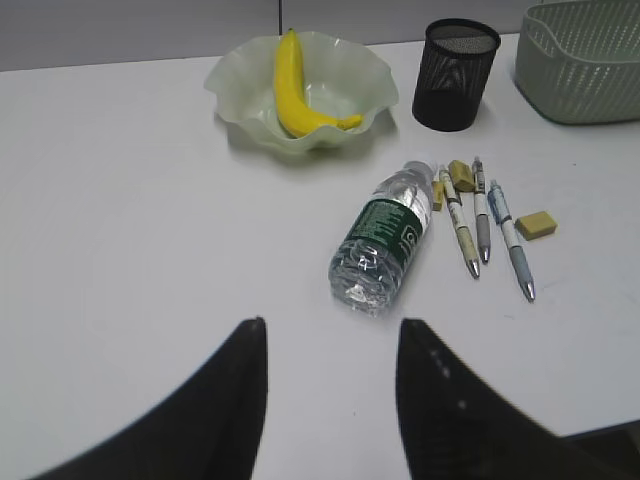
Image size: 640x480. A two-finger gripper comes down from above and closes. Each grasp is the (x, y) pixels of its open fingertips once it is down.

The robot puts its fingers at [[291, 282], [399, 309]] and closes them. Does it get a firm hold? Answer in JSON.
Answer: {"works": false, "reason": "slips"}

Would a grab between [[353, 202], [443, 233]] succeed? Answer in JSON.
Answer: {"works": true}

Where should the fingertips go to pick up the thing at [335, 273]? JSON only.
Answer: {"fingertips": [[356, 205], [438, 234]]}

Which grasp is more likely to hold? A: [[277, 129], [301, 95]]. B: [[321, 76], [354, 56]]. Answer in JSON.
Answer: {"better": "B", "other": "too_narrow"}

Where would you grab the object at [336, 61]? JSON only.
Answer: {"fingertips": [[265, 106], [314, 107]]}

